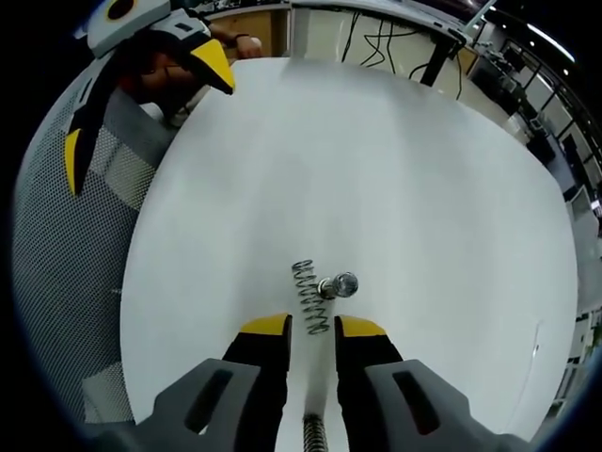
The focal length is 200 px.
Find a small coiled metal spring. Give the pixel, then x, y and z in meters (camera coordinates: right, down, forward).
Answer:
(308, 295), at (0.000, 0.046, 0.138)

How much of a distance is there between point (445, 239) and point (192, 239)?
9.10 inches

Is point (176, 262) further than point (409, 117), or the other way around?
point (409, 117)

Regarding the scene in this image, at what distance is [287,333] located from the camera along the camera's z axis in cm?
8.8

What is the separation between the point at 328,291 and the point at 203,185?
14.5cm

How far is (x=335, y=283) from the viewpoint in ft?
0.296

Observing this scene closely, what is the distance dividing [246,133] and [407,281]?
0.699 ft

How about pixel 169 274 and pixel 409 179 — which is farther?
pixel 409 179

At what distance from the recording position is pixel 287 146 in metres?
0.185

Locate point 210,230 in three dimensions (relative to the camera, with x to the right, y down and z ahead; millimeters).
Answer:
(-83, 0, 153)

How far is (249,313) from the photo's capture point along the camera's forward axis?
13.4 centimetres

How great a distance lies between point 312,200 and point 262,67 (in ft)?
0.917

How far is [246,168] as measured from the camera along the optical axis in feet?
0.572

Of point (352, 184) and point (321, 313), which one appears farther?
point (352, 184)

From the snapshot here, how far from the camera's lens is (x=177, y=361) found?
0.372 feet

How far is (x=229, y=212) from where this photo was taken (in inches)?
6.26

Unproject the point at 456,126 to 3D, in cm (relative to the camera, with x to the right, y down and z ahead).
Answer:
(24.3, -17.1, 22.8)

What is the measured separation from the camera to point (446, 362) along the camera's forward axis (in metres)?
0.121
